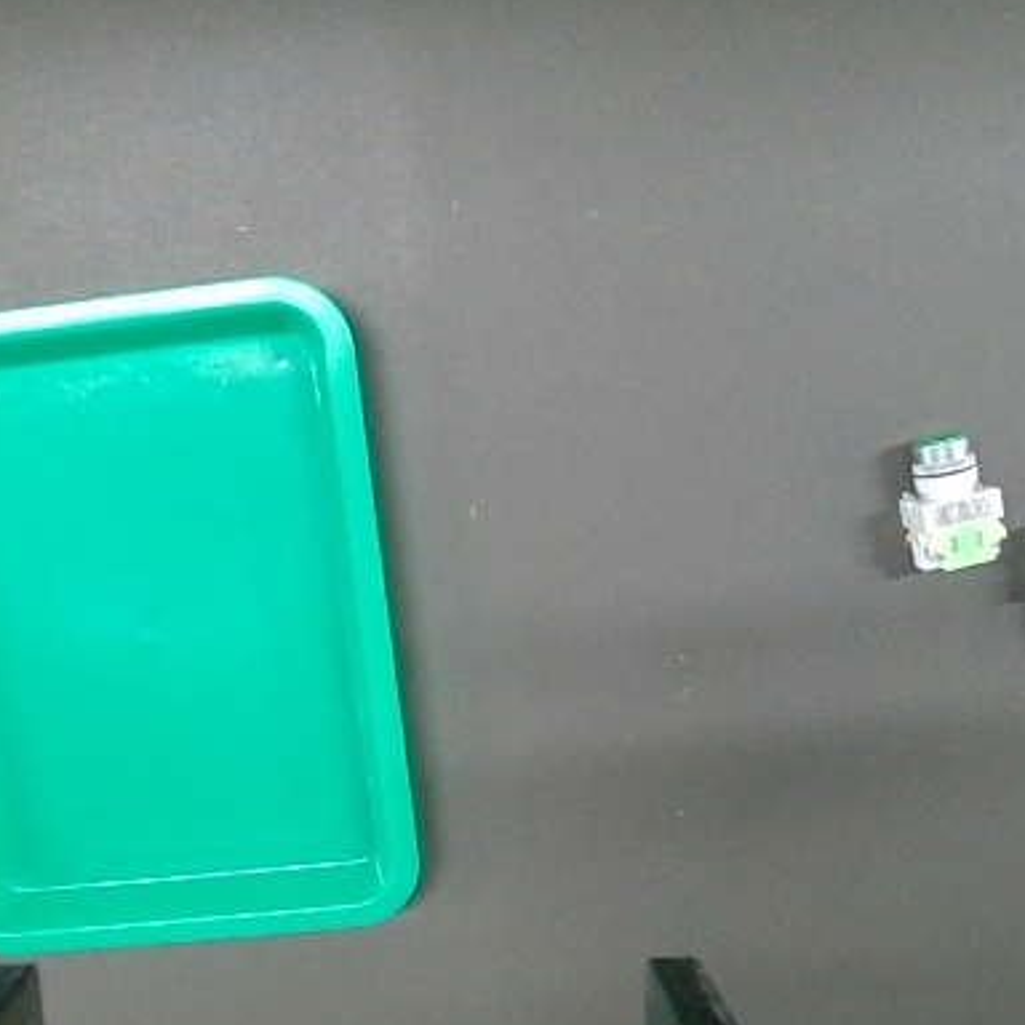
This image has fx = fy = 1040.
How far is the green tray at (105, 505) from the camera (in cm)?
54.0
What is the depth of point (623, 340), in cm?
50.4
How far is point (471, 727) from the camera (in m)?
0.554
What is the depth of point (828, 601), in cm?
52.9
